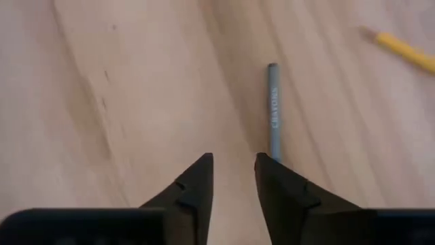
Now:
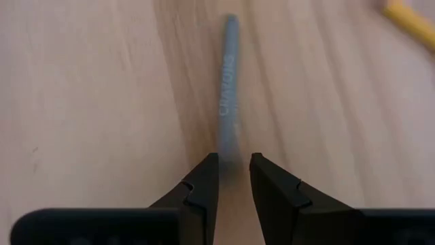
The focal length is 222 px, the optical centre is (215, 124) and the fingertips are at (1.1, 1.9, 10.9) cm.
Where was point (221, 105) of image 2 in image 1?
[272, 121]
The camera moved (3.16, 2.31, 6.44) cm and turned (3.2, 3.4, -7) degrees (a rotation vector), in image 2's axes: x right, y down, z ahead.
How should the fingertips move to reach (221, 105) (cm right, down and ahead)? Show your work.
Match in image 1: (272, 121)
Lens distortion: small
Without the rotation = (272, 121) rotated by (-3.2, -3.4, 7) degrees = (257, 139)
Disparity in x = 257 − 221 = 36 px
Pixels from centre = 257 − 215 = 42 px
Depth = (focal length × move right − pixels from centre × move ahead) / disparity = (222 × 3.16 − 42 × 6.44) / 36 = (701.52 − 270.48) / 36 = 431.04 / 36 = 12.0 cm
Right of the camera = (x − centre x) × depth / focal length = (221 − 215) × 12.0 / 222 = 0.3 cm
Down from the camera = (y − centre y) × depth / focal length = (105 − 124) × 12.0 / 222 = -1.0 cm
Offset = (right, down, depth) − fingertips = (0.3, -1.0, 12.0) − (1.1, 1.9, 10.9) = (-0.8, -2.9, 1.1) cm
Between the fingers? no
